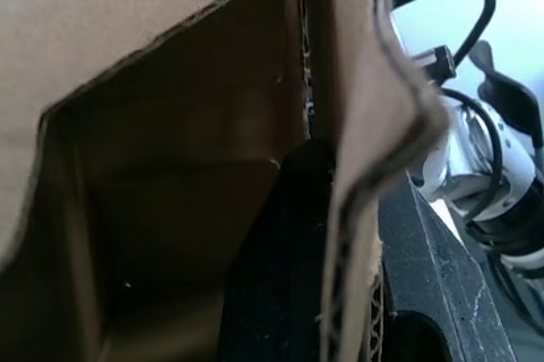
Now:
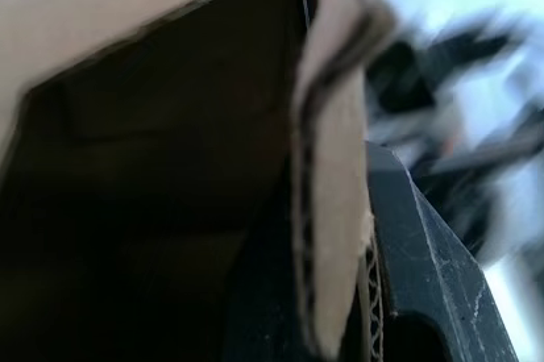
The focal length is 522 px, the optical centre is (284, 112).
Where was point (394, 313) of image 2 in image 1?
on the gripper
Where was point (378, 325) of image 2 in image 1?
on the gripper
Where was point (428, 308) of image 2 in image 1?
on the gripper
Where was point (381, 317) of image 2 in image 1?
on the gripper
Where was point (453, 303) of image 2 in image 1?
on the gripper
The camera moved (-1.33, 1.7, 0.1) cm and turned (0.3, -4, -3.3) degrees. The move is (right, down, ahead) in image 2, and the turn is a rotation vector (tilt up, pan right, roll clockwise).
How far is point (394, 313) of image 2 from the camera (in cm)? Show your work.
Match in image 1: it moves with the camera, so can't triangulate
Depth ≈ 6.0 cm
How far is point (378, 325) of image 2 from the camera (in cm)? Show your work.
Match in image 1: it moves with the camera, so can't triangulate
Depth ≈ 6.2 cm
